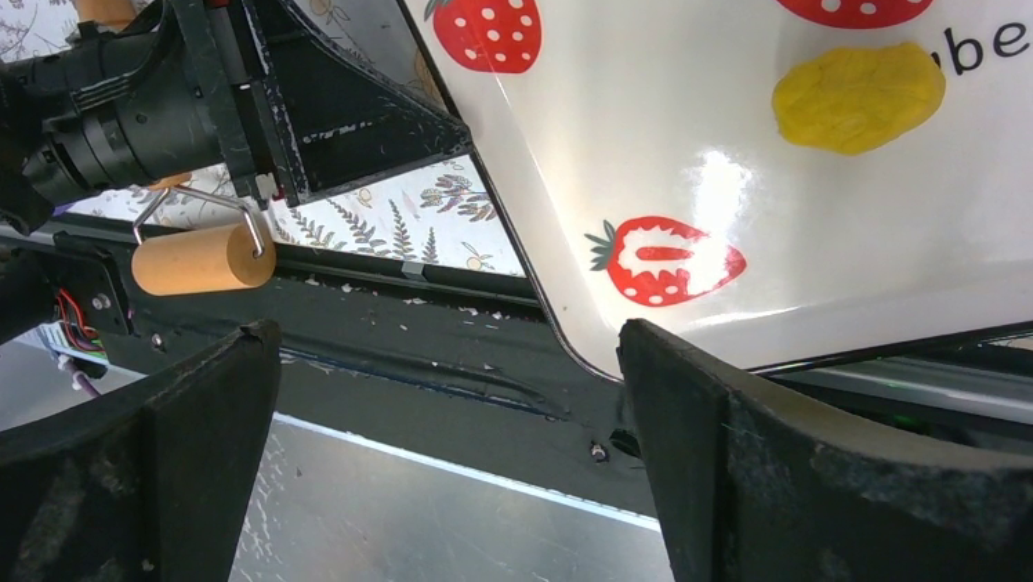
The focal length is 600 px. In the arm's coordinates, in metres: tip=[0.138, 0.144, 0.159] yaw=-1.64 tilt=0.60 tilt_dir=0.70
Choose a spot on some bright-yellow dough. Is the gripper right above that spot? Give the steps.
Bright-yellow dough: pixel (859, 94)
Where the gripper would land: (594, 163)
Offset right in the image ~ 0.091 m
Offset up in the image ~ 0.044 m
Image right, in the arm's axes = (cos(yaw), sin(yaw)) = (cos(-1.64), sin(-1.64)) = (-0.069, -0.998)
Image up, in the arm's axes = (-sin(yaw), cos(yaw)) = (0.998, -0.069)
Move = offset right * image right + offset up * image up = 0.091 * (-0.069, -0.998) + 0.044 * (0.998, -0.069) = (0.038, -0.094) m
New position = tip + move = (0.138, 0.144) + (0.038, -0.094) = (0.176, 0.050) m
Length of the move = sqrt(0.038**2 + (-0.094)**2) = 0.101 m
Lined up (within 0.02 m)? 0.101 >= 0.02, so no
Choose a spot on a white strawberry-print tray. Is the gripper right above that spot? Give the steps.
White strawberry-print tray: pixel (616, 32)
Where the gripper would land: (594, 163)
Offset right in the image ~ 0.004 m
Offset up in the image ~ 0.057 m
Image right, in the arm's axes = (cos(yaw), sin(yaw)) = (cos(-1.64), sin(-1.64)) = (-0.069, -0.998)
Image up, in the arm's axes = (-sin(yaw), cos(yaw)) = (0.998, -0.069)
Move = offset right * image right + offset up * image up = 0.004 * (-0.069, -0.998) + 0.057 * (0.998, -0.069) = (0.057, -0.008) m
New position = tip + move = (0.138, 0.144) + (0.057, -0.008) = (0.195, 0.136) m
Length of the move = sqrt(0.057**2 + (-0.008)**2) = 0.058 m
Lined up (within 0.02 m)? 0.058 >= 0.02, so no
